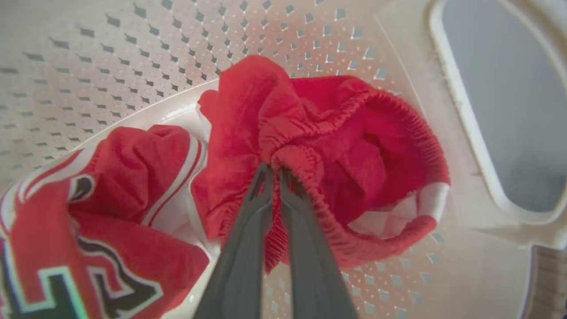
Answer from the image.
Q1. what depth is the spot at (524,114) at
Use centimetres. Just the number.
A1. 27.3

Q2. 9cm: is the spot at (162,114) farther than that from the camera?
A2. yes

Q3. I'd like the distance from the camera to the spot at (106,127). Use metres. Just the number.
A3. 0.181

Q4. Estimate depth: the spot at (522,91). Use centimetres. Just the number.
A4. 26.9

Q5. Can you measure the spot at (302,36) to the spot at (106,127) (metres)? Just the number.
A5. 0.174

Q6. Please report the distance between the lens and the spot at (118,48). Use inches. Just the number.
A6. 4.6

